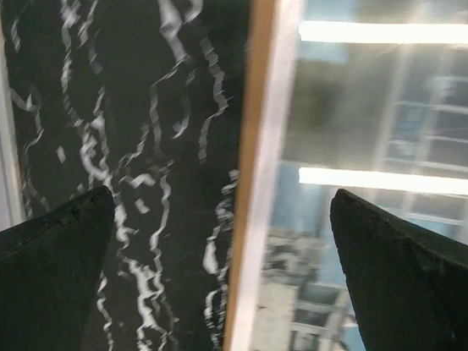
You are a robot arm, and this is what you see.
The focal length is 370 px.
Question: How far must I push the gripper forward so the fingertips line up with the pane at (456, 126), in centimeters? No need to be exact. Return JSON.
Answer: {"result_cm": 7}

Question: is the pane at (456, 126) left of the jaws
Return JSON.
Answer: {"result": false}

